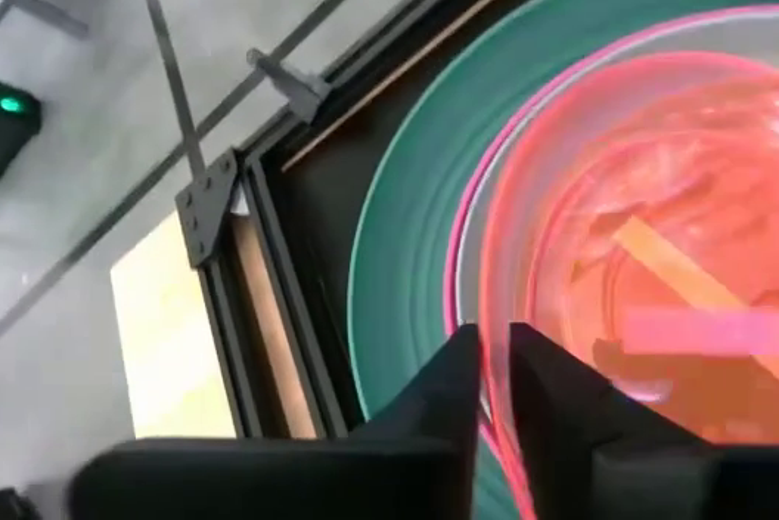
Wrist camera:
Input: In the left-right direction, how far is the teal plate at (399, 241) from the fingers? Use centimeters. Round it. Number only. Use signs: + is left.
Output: +3
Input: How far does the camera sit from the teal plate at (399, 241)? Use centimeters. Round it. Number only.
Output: 23
